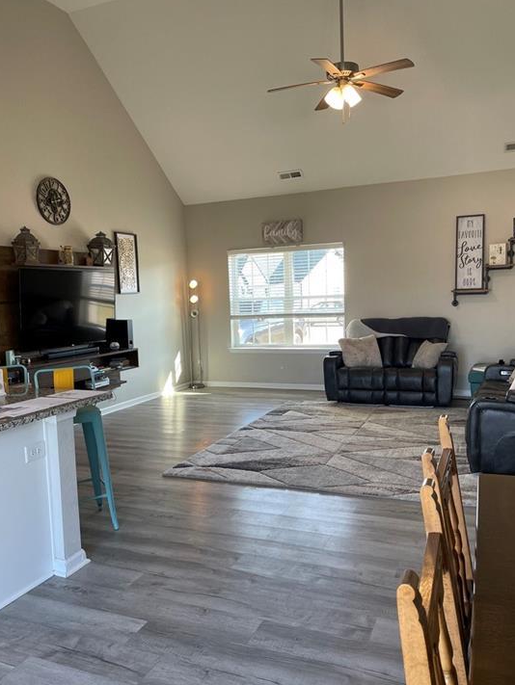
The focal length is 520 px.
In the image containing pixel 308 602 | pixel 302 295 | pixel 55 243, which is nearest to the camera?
pixel 308 602

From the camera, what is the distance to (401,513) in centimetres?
332

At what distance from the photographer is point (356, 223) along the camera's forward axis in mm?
7378

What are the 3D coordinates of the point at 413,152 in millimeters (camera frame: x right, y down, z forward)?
(1975, -2409, 6633)

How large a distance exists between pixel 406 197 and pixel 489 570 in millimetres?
6585

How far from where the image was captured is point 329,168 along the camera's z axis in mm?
7070

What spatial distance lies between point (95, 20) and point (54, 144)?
4.71 ft

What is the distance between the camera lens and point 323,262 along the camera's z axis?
766 cm

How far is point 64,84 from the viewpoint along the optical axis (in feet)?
18.7

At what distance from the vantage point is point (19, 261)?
4931 mm

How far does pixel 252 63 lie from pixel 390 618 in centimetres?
552

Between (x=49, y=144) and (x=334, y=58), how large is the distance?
3144 mm

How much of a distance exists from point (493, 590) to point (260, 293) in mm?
7134

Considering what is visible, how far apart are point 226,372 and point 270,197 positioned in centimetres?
278

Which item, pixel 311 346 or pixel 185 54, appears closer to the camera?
pixel 185 54

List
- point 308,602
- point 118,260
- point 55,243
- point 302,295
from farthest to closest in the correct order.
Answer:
1. point 302,295
2. point 118,260
3. point 55,243
4. point 308,602

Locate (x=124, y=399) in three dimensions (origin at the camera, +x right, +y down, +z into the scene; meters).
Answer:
(-1.74, 0.75, 6.84)

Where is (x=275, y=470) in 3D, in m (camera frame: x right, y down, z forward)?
(0.14, 1.02, 4.15)

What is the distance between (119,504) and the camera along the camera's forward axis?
142 inches

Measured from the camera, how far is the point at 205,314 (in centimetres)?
839

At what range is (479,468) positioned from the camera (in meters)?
3.85

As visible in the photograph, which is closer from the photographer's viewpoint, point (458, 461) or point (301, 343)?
point (458, 461)
